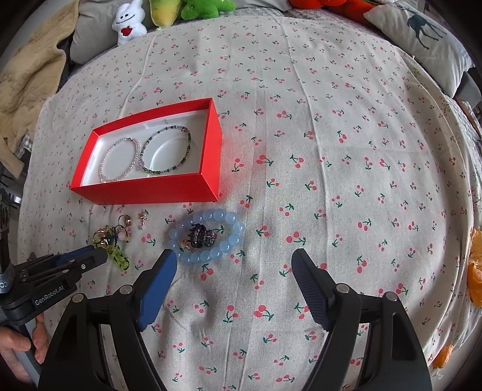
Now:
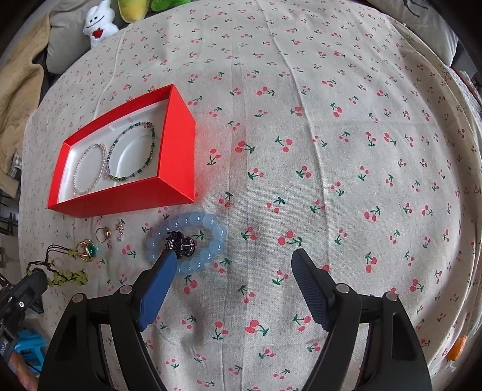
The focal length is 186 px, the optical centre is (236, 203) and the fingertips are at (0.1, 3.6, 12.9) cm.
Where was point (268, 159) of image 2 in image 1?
[283, 172]
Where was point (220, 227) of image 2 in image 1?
[239, 223]
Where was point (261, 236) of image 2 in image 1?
[273, 234]
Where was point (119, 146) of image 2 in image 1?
[153, 144]
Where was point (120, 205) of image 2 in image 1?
[149, 196]
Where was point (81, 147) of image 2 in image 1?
[110, 138]
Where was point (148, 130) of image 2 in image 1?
[184, 133]
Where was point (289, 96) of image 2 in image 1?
[304, 121]
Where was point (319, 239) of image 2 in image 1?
[320, 241]
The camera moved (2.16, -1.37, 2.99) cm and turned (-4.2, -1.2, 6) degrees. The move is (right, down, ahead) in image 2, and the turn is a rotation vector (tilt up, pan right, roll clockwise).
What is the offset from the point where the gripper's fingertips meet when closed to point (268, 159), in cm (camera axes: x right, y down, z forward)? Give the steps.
Same point in image 1: (283, 172)
Lens distortion: small
Without the rotation = (283, 172) rotated by (4.2, 1.2, -6) degrees = (284, 153)
Parallax in x = 284 − 268 = 16 px
Pixels from centre = 284 − 236 = 48 px
Depth = (focal length × move right − pixels from centre × move ahead) / parallax = (186 × 2.16 − 48 × 2.99) / 16 = (401.76 − 143.52) / 16 = 258.24 / 16 = 16.1 cm
Right of the camera ≈ 2.9 cm
Down from the camera ≈ -3.9 cm
Offset = (right, down, depth) − fingertips = (2.9, -3.9, 16.1) − (0.1, 3.6, 12.9) = (2.8, -7.5, 3.2) cm
Would closing now pinch that exact spot? no
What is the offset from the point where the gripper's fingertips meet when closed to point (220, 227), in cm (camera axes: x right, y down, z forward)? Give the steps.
Same point in image 1: (239, 223)
Lens distortion: small
Without the rotation = (239, 223) rotated by (4.2, 1.2, -6) degrees = (244, 209)
Parallax in x = 244 − 220 = 24 px
Pixels from centre = 244 − 236 = 8 px
Depth = (focal length × move right − pixels from centre × move ahead) / parallax = (186 × 2.16 − 8 × 2.99) / 24 = (401.76 − 23.92) / 24 = 377.84 / 24 = 15.7 cm
Right of the camera = (x − centre x) × depth / focal length = (220 − 236) × 15.7 / 186 = -1.4 cm
Down from the camera = (y − centre y) × depth / focal length = (227 − 203) × 15.7 / 186 = 2.0 cm
Offset = (right, down, depth) − fingertips = (-1.4, 2.0, 15.7) − (0.1, 3.6, 12.9) = (-1.5, -1.6, 2.8) cm
Would closing now pinch that exact spot? no
